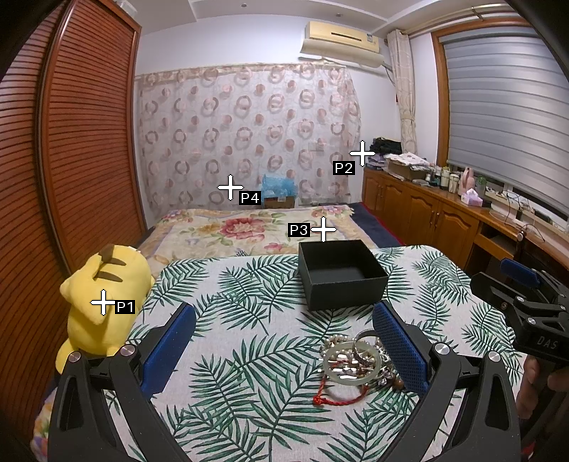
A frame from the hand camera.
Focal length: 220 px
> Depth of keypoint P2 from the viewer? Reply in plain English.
It's about 7.2ft away.
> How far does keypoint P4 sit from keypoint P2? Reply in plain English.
Around 4.8ft.
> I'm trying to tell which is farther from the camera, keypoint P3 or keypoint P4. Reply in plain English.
My answer is keypoint P4.
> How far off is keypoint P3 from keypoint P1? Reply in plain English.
I get 3.8ft.
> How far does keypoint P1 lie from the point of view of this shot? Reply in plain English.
Keypoint P1 sits about 1.3ft away.
